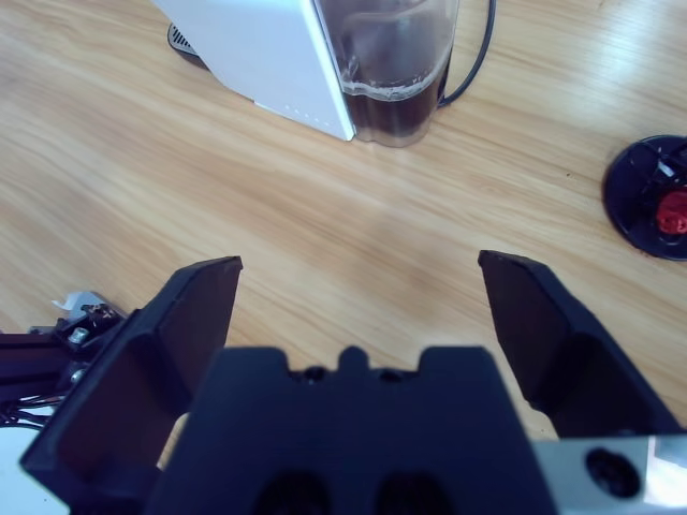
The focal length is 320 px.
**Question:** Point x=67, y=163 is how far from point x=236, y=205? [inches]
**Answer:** The distance is about 9.8 in.

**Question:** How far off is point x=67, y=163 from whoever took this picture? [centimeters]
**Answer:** It's roughly 39.2 cm from the lens.

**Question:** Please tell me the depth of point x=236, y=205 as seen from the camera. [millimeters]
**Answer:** It's roughly 338 mm from the lens.

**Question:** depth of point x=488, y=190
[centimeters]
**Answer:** I'd say 29.4 cm.

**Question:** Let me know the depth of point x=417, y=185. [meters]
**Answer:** I'd say 0.307 m.

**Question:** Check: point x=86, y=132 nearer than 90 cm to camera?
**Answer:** Yes

